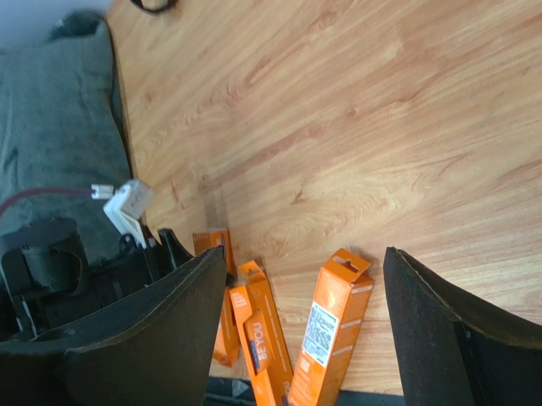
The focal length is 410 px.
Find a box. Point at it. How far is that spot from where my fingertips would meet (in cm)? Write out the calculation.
Where the fingertips would meet: at (303, 252), depth ≈ 14.9 cm
Box: at (344, 286), depth ≈ 35.7 cm
Ahead = object depth − fingertip depth = 35.7 − 14.9 = 20.8 cm
Right of the fingertips ≈ 3.6 cm
Down from the fingertips ≈ 5.4 cm
Distance = √(ahead² + right² + down²) = √(20.8² + 3.6² + 5.4²) = 21.8 cm
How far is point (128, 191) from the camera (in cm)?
44.1
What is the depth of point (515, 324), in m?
0.077
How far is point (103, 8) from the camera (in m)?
0.790
